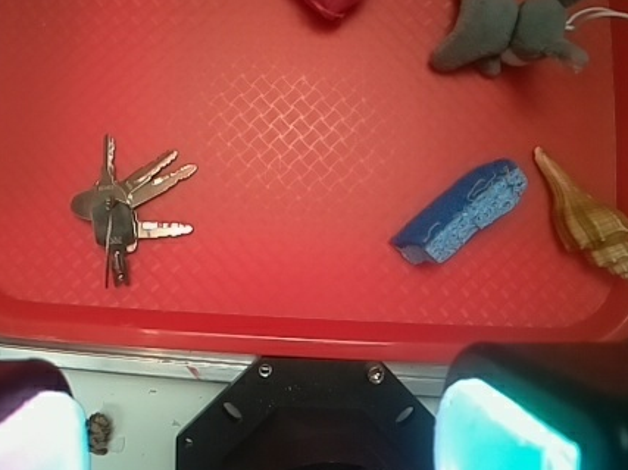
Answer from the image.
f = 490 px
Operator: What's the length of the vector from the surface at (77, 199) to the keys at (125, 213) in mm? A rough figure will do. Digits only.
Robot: 34
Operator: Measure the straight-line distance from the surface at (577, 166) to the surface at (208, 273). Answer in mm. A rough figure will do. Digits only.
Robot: 249
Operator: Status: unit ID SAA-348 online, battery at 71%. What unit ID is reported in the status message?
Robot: The reported unit ID is SAA-348.
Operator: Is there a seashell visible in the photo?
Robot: Yes, there is.
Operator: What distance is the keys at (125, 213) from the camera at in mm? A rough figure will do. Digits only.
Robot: 290
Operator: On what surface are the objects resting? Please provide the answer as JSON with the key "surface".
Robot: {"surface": "red textured tray"}
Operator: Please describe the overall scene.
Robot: A red tray with a textured surface holds a bunch of keys, a rolled blue fabric-like item, a spiral seashell and part of a grey plush toy. Another red object is partly visible at the top edge. A black mount with screws and parts of the gripper appear along the bottom of the image.
